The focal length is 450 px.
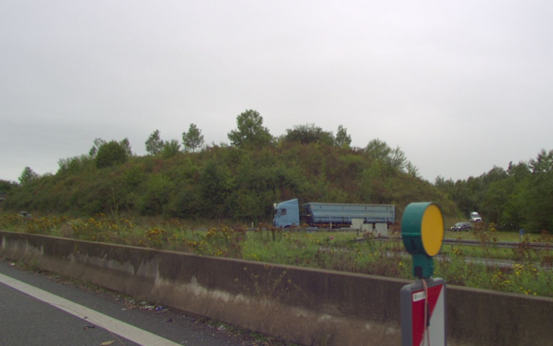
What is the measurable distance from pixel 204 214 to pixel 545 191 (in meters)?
40.1

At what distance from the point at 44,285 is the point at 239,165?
62.2 meters

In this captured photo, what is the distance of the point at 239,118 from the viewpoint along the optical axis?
265 feet

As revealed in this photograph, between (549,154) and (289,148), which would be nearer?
(549,154)

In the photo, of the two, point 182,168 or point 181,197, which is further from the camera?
point 182,168

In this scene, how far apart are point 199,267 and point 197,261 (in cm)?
10

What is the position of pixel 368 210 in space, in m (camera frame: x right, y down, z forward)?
(10.46, 4.21, 51.02)

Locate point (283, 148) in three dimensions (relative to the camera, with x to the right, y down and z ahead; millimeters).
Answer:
(1334, -4117, 78933)

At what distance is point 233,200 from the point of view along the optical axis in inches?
2377

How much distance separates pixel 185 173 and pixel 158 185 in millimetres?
4879

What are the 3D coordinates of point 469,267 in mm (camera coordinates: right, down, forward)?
(1925, 916, 4396)

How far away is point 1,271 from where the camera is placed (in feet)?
36.8

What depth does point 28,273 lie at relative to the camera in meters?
10.7

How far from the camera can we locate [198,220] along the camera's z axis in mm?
60732

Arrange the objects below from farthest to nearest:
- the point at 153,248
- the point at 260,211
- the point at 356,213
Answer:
the point at 260,211, the point at 356,213, the point at 153,248

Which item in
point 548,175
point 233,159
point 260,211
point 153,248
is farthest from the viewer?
point 233,159

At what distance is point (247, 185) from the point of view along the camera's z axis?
62016mm

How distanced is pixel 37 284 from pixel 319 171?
61.7 meters

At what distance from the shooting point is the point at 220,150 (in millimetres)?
74213

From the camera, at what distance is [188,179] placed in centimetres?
6884

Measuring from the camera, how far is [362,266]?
538 centimetres

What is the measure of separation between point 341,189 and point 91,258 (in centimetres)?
6067
